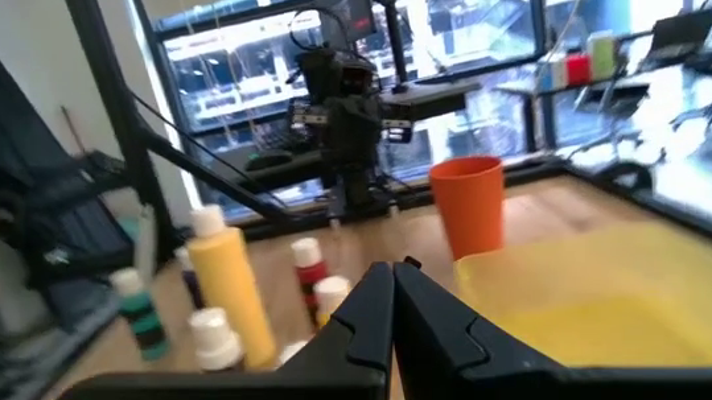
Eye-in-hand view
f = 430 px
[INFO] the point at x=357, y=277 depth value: 56 cm
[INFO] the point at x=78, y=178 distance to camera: 87 cm
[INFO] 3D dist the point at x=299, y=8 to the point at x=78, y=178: 306 cm
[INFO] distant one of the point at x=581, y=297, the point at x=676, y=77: the point at x=676, y=77
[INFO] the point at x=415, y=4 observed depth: 353 cm
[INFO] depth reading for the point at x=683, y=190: 268 cm
